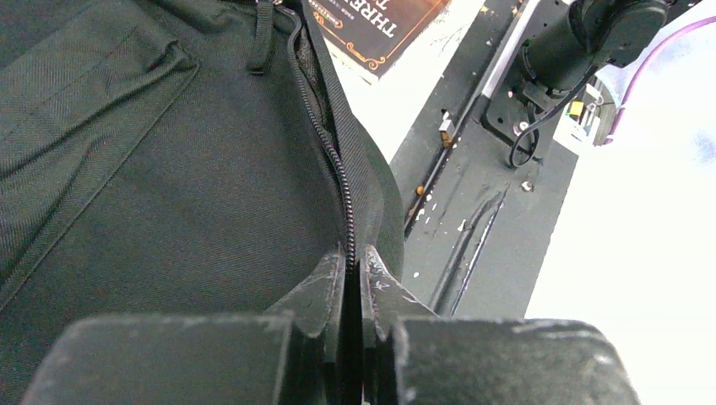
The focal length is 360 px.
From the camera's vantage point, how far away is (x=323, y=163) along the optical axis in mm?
238

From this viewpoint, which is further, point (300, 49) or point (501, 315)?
point (501, 315)

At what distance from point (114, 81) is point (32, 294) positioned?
0.127m

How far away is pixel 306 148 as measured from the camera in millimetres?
244

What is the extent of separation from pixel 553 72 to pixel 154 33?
1.074 feet

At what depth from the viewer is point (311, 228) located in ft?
0.766

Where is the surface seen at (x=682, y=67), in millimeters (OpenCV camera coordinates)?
(393, -169, 437)

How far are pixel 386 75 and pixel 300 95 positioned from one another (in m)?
0.106

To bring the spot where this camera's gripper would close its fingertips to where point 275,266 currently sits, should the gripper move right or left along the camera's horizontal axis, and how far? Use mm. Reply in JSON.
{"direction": "left", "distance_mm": 49}

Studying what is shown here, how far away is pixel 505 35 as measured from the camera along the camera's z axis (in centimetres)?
38.7

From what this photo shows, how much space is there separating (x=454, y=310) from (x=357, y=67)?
0.212m

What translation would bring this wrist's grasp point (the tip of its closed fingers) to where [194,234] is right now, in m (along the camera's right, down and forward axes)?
(-0.096, -0.002, 0.066)

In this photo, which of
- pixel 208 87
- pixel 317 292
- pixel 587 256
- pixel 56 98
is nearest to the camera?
pixel 317 292

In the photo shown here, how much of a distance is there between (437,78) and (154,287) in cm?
28.4

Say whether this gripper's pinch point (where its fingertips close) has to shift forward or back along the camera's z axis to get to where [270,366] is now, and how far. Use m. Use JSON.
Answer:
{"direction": "back", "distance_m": 0.117}

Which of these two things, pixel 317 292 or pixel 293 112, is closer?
pixel 317 292

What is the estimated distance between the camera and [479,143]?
329 mm

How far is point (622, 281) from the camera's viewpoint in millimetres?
332

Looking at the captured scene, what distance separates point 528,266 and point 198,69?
11.68 inches

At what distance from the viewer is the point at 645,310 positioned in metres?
0.331

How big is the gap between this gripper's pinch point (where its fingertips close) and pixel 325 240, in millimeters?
86

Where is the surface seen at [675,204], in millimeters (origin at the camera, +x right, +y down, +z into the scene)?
(331, -2, 376)

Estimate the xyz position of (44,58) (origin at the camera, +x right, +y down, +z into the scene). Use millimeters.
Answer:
(-177, -83, 201)

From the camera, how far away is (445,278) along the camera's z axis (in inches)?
11.26

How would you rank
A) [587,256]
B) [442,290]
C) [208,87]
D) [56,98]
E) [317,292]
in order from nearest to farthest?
1. [317,292]
2. [56,98]
3. [208,87]
4. [442,290]
5. [587,256]

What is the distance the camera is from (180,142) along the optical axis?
22.7cm

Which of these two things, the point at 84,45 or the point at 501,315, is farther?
the point at 501,315
